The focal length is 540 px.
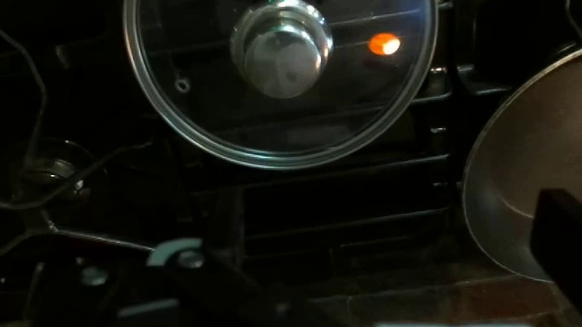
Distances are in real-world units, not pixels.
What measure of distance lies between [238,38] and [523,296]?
1.253 feet

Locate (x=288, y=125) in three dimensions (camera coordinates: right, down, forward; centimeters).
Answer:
(-0.2, -2.9, 40.8)

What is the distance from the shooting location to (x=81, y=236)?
1.404ft

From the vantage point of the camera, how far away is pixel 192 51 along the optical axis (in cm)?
37.6

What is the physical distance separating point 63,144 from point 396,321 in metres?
0.345

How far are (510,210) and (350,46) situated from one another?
0.168 meters

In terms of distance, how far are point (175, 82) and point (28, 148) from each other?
0.113 meters

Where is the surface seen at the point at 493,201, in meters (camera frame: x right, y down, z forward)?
(0.145, 0.027, 0.391)

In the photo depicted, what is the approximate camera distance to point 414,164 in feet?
1.400

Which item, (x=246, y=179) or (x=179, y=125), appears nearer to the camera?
(x=179, y=125)

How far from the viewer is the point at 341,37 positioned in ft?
1.238

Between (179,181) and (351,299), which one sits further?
(351,299)

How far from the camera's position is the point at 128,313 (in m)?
0.109

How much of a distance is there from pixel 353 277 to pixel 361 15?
27.8cm

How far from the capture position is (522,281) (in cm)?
53.7

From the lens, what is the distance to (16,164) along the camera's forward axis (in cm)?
42.6

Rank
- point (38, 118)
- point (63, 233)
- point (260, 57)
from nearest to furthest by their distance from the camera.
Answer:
point (260, 57) < point (38, 118) < point (63, 233)

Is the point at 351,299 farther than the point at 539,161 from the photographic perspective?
Yes

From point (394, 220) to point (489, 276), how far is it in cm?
15.5

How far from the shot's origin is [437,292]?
54.1 centimetres

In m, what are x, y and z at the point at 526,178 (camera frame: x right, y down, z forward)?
(0.170, 0.010, 0.393)

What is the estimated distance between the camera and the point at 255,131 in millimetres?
410

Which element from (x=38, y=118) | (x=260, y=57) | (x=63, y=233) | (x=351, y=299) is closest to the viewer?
(x=260, y=57)
